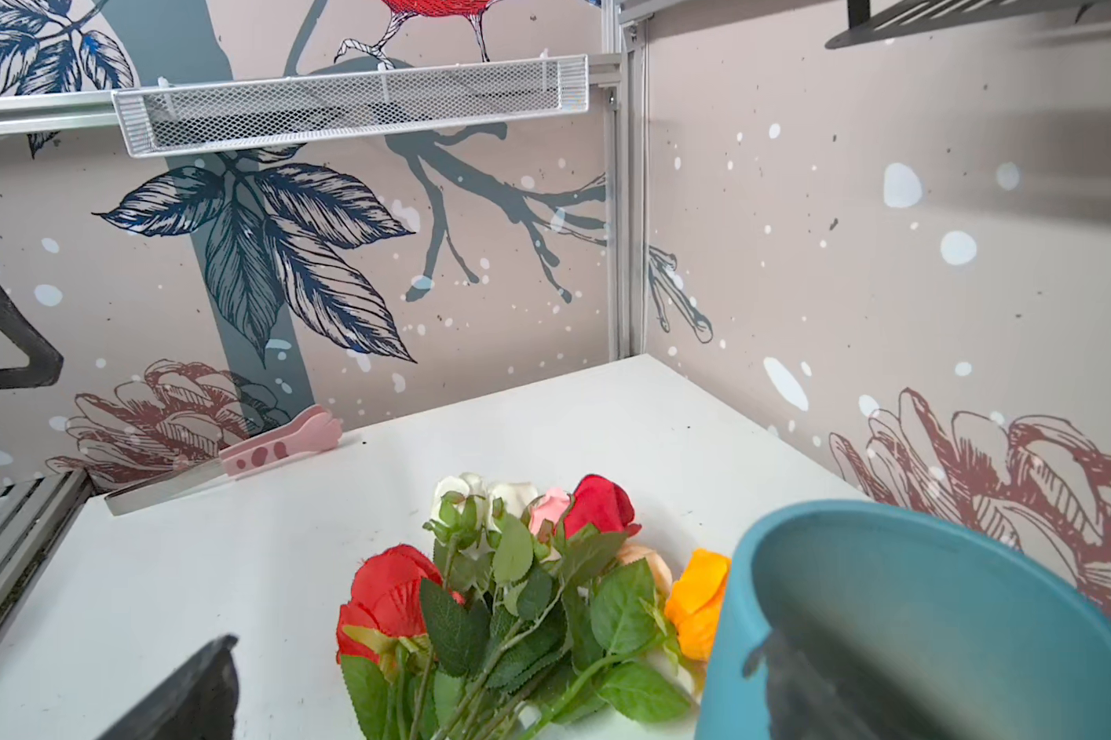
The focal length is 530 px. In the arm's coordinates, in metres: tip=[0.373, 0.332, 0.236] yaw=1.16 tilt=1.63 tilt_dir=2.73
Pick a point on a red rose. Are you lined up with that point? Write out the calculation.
Red rose: at (602, 504)
Where the gripper would land if lowered straight down: below the image
Gap right in the image ≈ 0.065 m
Gap up in the image ≈ 0.232 m
Image right, in the arm's axes = (cos(yaw), sin(yaw)) = (cos(1.16), sin(1.16)) = (0.399, 0.917)
Image up, in the arm's axes = (-sin(yaw), cos(yaw)) = (-0.917, 0.399)
Move = gap right · image right + gap up · image up = 0.065 · (0.399, 0.917) + 0.232 · (-0.917, 0.399) = (-0.187, 0.152) m
Target = tip + move = (0.373, 0.332) + (-0.187, 0.152) = (0.186, 0.484) m
Distance to move = √((-0.187)² + 0.152²) = 0.241 m
Lined up (within 0.02 m)? 0.241 ≥ 0.02, so no
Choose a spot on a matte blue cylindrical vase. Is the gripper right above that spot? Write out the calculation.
Matte blue cylindrical vase: at (1021, 681)
Where the gripper would land if lowered straight down: below the image
Gap right in the image ≈ 0.113 m
Gap up in the image ≈ 0.012 m
Image right, in the arm's axes = (cos(yaw), sin(yaw)) = (cos(1.16), sin(1.16)) = (0.399, 0.917)
Image up, in the arm's axes = (-sin(yaw), cos(yaw)) = (-0.917, 0.399)
Move = gap right · image right + gap up · image up = 0.113 · (0.399, 0.917) + 0.012 · (-0.917, 0.399) = (0.034, 0.108) m
Target = tip + move = (0.373, 0.332) + (0.034, 0.108) = (0.407, 0.440) m
Distance to move = √(0.034² + 0.108²) = 0.113 m
Lined up (within 0.02 m)? 0.113 ≥ 0.02, so no
